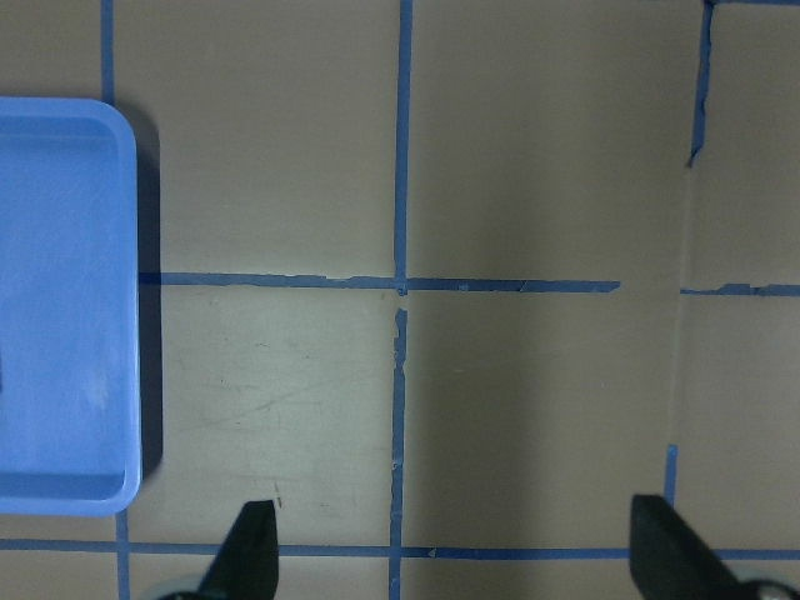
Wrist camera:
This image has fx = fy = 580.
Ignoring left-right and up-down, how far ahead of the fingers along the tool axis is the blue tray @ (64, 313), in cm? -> About 32.5 cm
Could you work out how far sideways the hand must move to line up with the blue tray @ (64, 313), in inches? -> Left: 11.6 in
